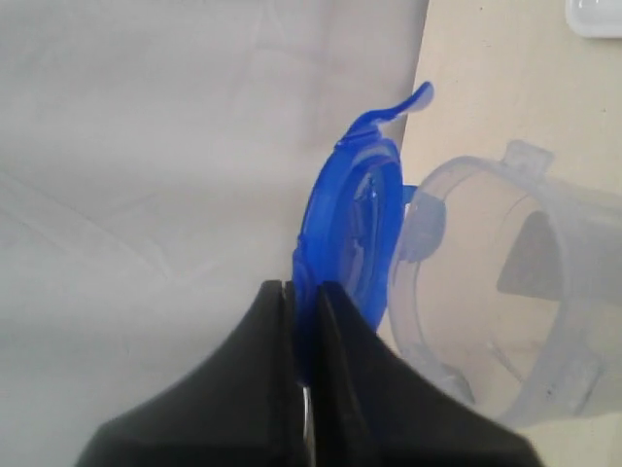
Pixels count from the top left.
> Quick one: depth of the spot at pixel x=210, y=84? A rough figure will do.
47cm, roughly.
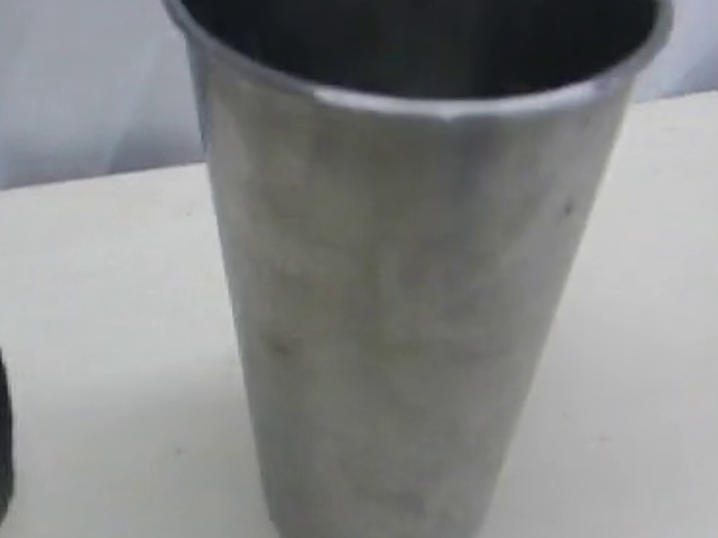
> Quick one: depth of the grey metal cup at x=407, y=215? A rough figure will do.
16cm, roughly.
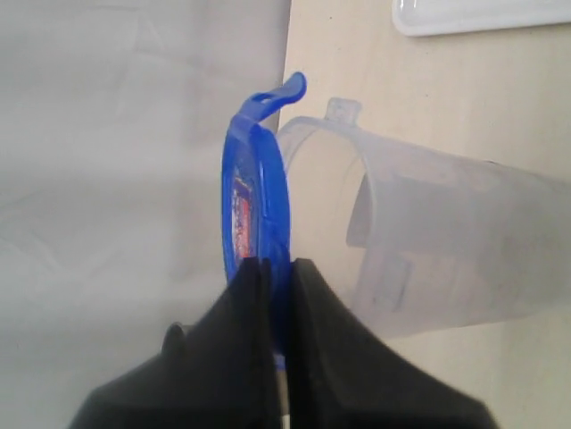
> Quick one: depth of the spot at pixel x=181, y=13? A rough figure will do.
49cm, roughly.
